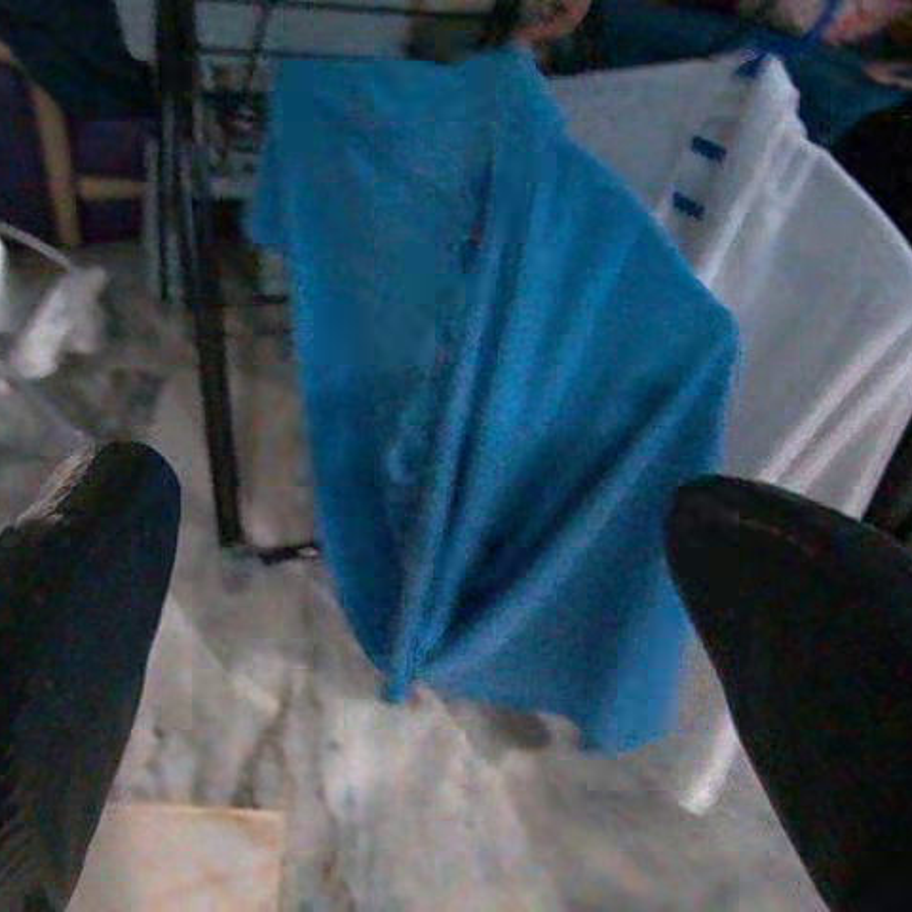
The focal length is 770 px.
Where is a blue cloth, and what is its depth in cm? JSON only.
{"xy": [515, 352], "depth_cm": 52.8}
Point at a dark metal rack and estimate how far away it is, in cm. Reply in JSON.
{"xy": [187, 189], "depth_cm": 90.7}
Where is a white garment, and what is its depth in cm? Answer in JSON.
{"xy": [844, 318], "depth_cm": 55.6}
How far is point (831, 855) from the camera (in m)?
0.07
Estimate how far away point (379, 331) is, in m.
0.58
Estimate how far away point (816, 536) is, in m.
0.08
